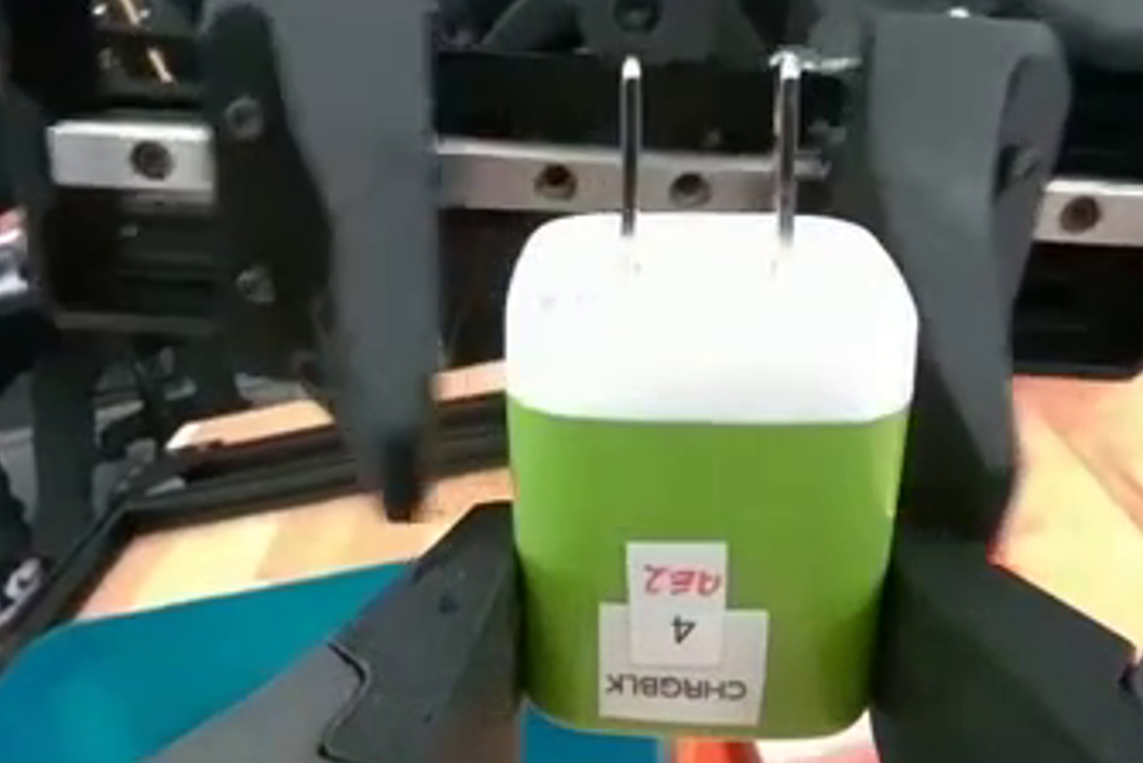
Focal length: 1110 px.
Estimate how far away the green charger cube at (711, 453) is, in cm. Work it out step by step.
Physical size ≈ 4.5 cm
Endpoints: (711, 213), (711, 733)
Size in the image = 733 - 213 = 520 px
Depth = focal length × physical size / size in the image = 1110 × 4.5 / 520 = 9.6 cm
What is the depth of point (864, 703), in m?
0.095
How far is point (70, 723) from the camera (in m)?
0.440
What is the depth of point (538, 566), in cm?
9.2
